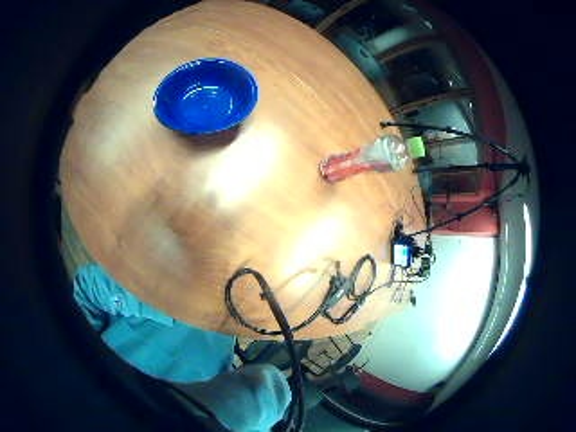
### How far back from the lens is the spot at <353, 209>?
Roughly 0.37 m

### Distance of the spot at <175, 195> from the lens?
Roughly 0.17 m

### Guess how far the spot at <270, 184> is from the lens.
Roughly 0.26 m

